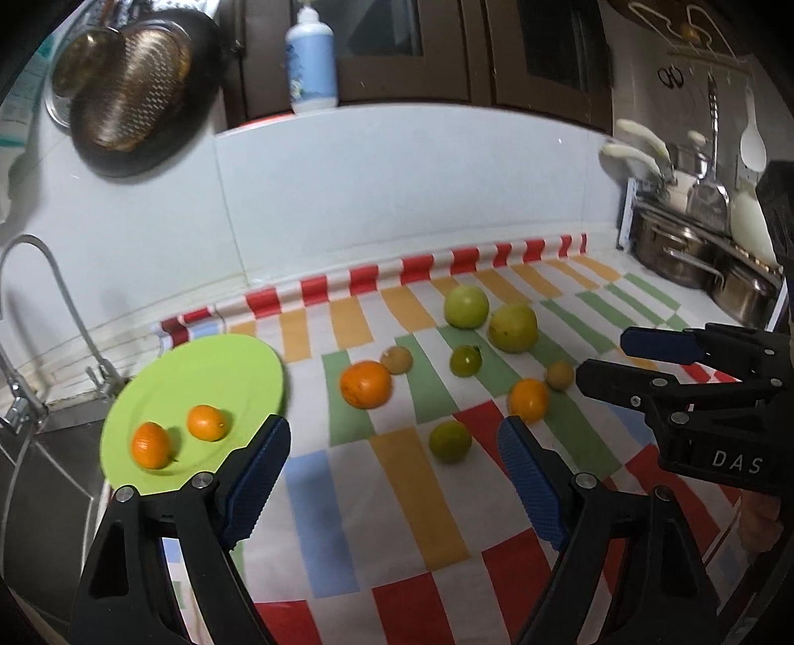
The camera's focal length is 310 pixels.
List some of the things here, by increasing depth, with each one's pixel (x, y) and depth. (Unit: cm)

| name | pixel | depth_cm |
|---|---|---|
| orange fruit | [151, 447] | 17.6 |
| green lime | [450, 441] | 19.4 |
| orange fruit | [205, 422] | 20.4 |
| orange fruit | [528, 399] | 21.0 |
| orange fruit | [364, 384] | 23.2 |
| green lime | [465, 360] | 25.9 |
| green plate | [240, 375] | 27.8 |

